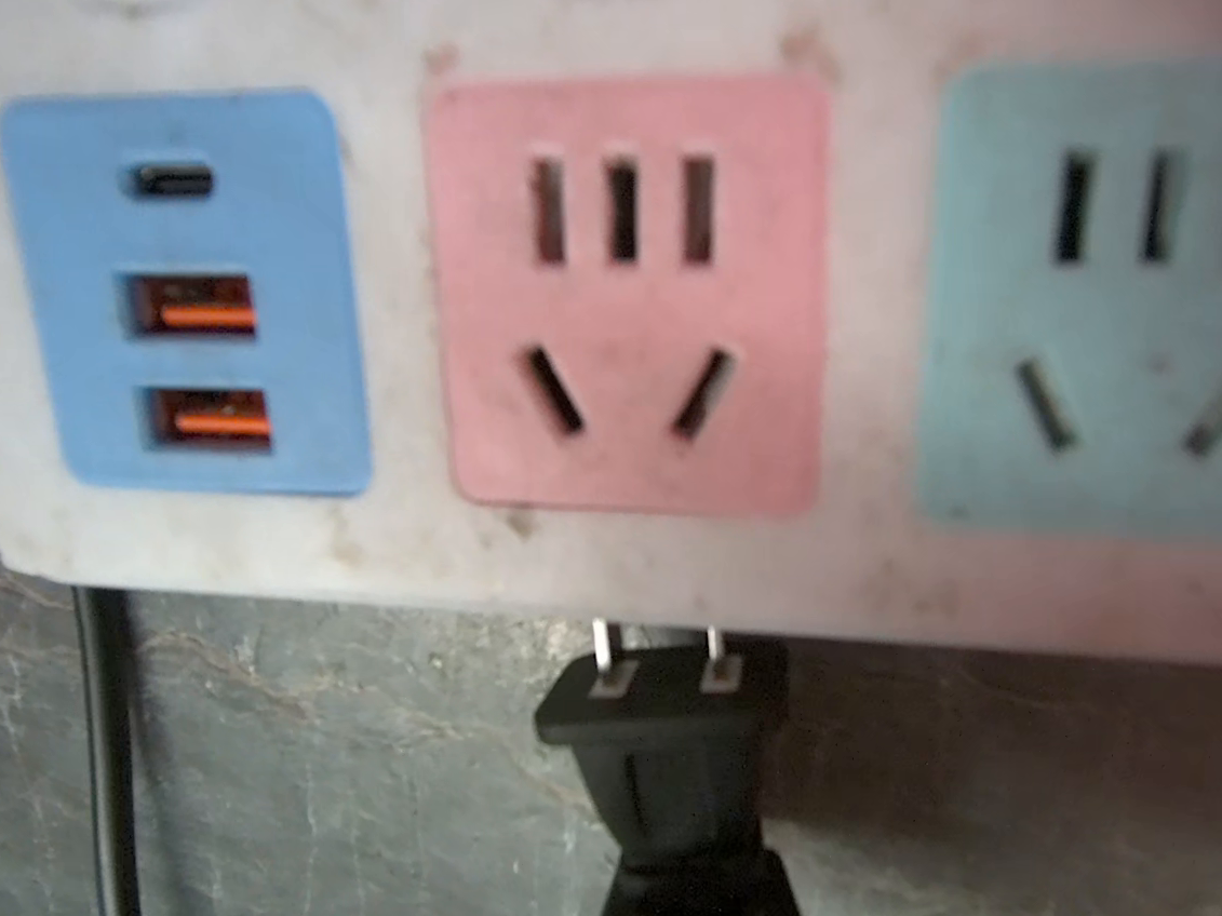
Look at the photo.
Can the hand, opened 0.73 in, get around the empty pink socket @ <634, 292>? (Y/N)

N

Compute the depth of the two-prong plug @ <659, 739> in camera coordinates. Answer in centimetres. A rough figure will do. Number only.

8

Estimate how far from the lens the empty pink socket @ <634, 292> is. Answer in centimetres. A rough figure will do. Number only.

6

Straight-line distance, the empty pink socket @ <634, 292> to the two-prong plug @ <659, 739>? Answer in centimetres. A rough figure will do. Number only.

5

